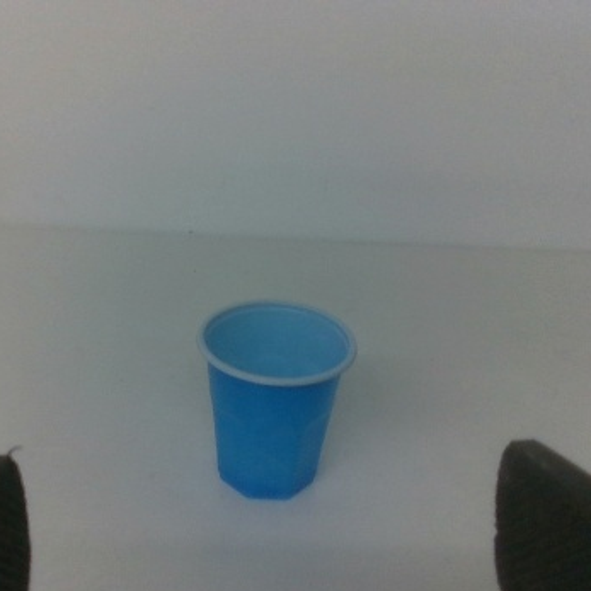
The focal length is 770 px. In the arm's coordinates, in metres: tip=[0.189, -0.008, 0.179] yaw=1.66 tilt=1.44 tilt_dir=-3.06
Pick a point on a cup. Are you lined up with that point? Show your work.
Cup: at (276, 397)
Spot straight below the gripper: below the image
Gap right in the image: about 0.021 m
Gap up in the image: about 0.176 m
Image right, in the arm's axes = (cos(yaw), sin(yaw)) = (cos(1.66), sin(1.66)) = (-0.089, 0.996)
Image up, in the arm's axes = (-sin(yaw), cos(yaw)) = (-0.996, -0.089)
Move = gap right * image right + gap up * image up = 0.021 * (-0.089, 0.996) + 0.176 * (-0.996, -0.089) = (-0.177, 0.005) m
New position = tip + move = (0.189, -0.008) + (-0.177, 0.005) = (0.012, -0.003) m
Distance to move = sqrt((-0.177)^2 + 0.005^2) = 0.177 m
Lined up (within 0.02 m)? 0.177 >= 0.02, so no
